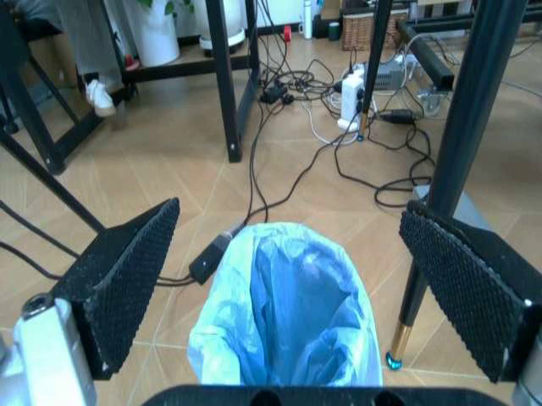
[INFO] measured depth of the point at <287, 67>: 1876 millimetres
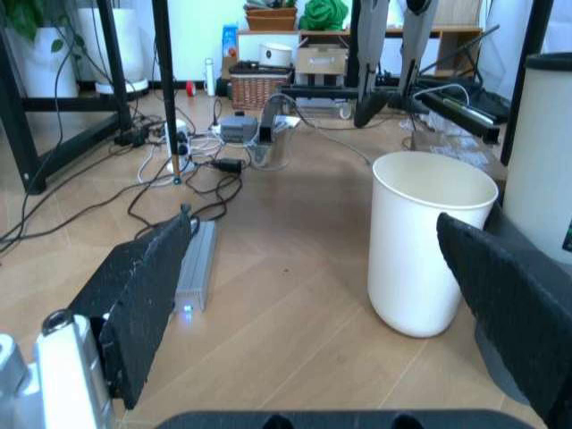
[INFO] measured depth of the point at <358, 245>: 849 millimetres
